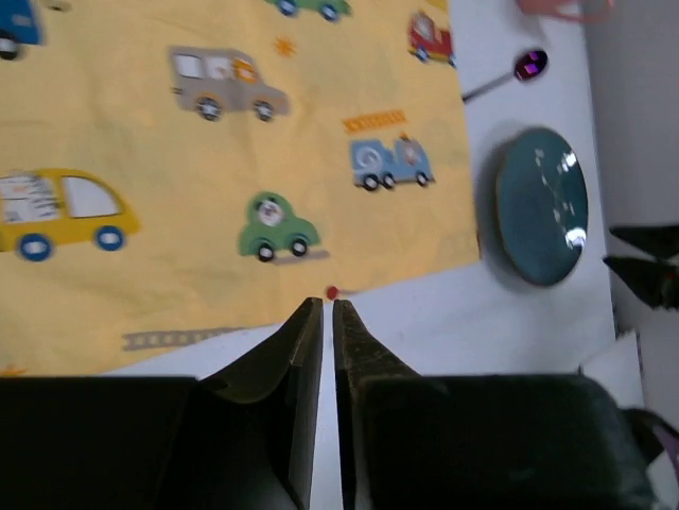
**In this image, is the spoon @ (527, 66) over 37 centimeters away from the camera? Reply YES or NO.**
YES

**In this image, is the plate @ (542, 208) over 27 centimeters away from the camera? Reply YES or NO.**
YES

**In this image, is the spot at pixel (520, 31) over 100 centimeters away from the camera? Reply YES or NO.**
NO

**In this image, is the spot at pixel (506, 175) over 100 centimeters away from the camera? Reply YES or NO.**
NO

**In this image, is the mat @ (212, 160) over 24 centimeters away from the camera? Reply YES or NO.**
YES

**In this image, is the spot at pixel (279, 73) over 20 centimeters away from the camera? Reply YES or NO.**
YES

